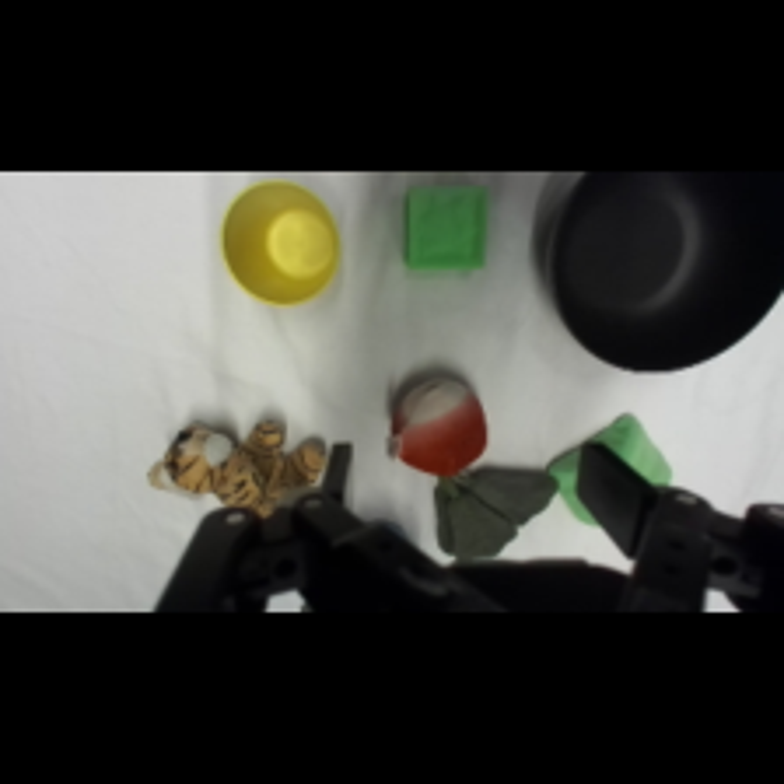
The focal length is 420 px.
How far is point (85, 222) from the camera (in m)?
0.34
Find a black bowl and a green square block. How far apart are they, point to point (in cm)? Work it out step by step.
Black bowl: at (649, 271), depth ≈ 35.8 cm
Green square block: at (446, 225), depth ≈ 30.3 cm
Offset across the image ≈ 18.0 cm
Depth offset = 35.8 - 30.3 = 5.5 cm
Total distance = √(offset across the image² + depth offset²) = √(18.0² + 5.5²) = 18.8 cm
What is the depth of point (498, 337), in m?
0.38
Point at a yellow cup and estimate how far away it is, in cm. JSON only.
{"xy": [281, 243], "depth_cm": 35.0}
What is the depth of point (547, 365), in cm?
38.7
